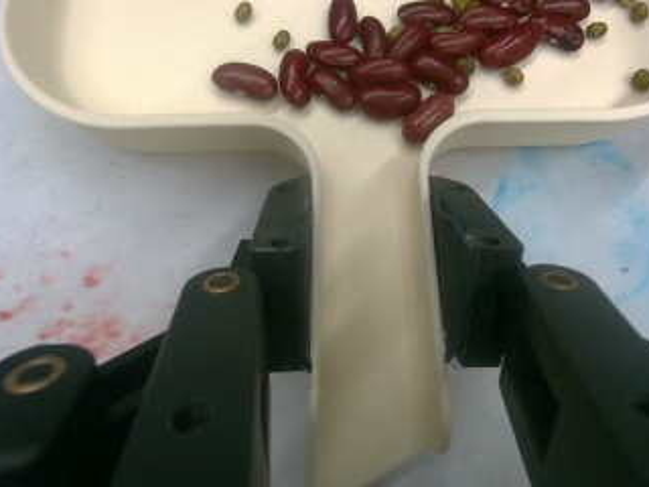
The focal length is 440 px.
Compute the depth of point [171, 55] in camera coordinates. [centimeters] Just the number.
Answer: 11.9
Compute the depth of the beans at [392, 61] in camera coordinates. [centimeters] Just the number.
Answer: 10.6
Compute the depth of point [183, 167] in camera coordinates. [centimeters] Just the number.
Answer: 12.5
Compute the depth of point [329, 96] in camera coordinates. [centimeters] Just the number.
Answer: 10.9
